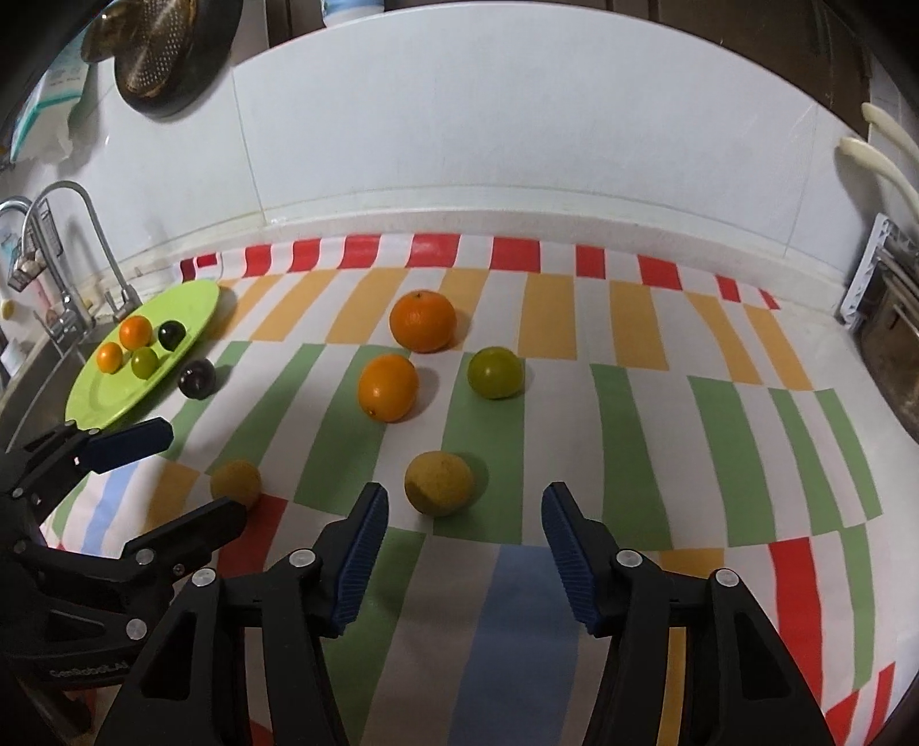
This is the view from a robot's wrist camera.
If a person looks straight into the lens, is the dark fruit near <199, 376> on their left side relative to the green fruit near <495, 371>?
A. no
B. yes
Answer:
A
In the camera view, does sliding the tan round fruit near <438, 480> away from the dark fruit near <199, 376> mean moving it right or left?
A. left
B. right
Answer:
B
